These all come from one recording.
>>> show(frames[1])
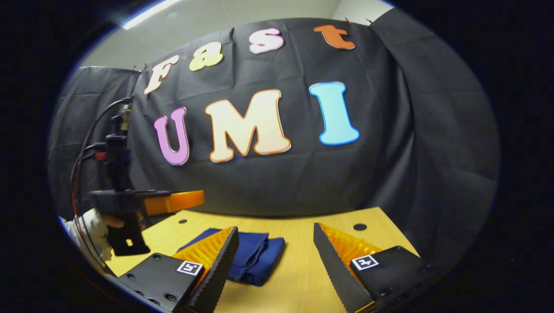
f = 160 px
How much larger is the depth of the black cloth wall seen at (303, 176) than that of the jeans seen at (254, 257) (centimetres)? 26.9
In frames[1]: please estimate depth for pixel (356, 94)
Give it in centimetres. 55.8
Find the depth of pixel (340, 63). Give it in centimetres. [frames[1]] 56.3
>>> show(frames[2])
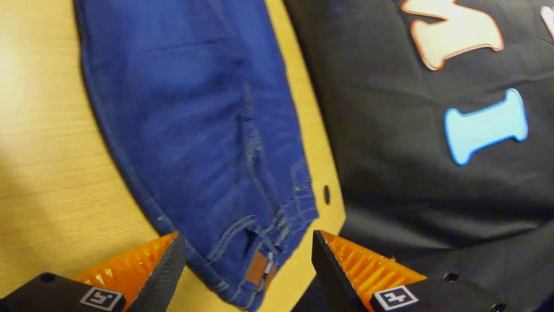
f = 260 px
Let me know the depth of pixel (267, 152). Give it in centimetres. 40.0
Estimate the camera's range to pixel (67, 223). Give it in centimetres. 12.4
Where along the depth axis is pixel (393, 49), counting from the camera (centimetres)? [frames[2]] 59.5
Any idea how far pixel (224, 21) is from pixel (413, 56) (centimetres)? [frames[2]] 53.0
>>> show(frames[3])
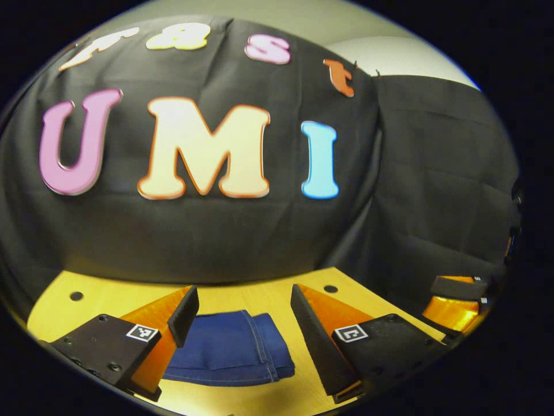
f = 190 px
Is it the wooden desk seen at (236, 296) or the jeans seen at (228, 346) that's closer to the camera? jeans
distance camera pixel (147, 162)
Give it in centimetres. 32.8
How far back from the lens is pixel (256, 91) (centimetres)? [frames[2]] 40.0
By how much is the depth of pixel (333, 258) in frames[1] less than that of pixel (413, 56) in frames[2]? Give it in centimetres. 49.5
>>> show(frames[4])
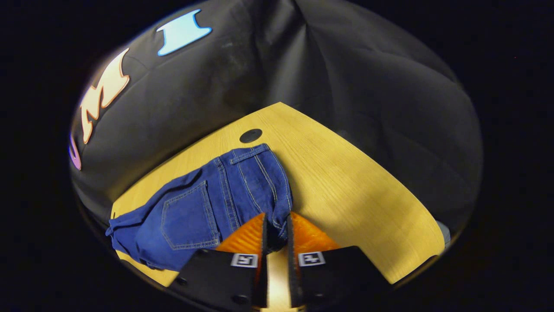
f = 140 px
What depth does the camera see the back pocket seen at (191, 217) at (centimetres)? 15.3
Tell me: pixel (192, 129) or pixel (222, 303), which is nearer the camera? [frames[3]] pixel (192, 129)
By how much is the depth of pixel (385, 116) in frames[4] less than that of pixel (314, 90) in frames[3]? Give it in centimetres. 13.1
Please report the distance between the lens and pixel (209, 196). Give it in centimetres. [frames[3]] 42.0
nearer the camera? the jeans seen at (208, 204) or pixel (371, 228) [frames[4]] pixel (371, 228)
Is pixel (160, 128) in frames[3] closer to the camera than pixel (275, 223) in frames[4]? no
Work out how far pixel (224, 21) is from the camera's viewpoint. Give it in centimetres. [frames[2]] 33.3
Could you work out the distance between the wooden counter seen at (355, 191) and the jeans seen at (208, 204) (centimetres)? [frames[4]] 19.9
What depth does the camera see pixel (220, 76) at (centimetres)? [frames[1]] 67.7
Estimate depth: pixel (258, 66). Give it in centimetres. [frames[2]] 43.0
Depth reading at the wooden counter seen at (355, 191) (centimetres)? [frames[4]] 15.8
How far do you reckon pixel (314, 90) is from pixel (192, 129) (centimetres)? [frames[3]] 44.3
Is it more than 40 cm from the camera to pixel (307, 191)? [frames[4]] no
